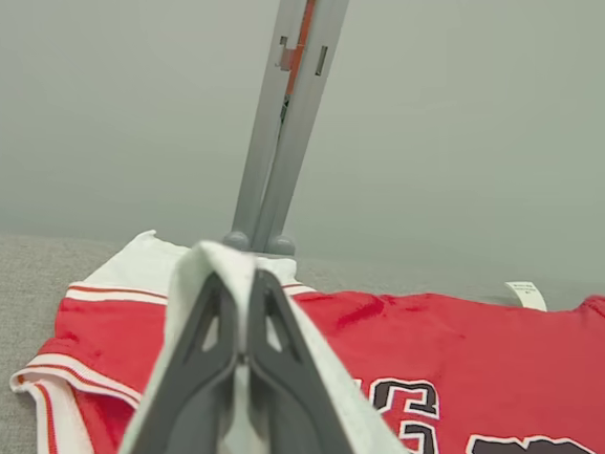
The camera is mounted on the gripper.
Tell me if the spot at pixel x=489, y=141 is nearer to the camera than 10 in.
No

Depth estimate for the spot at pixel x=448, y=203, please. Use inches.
31.0 in

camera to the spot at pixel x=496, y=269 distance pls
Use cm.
87.4 cm

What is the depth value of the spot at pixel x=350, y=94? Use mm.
669 mm

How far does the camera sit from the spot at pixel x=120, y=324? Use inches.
10.3 in

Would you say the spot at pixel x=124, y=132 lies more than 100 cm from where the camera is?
No

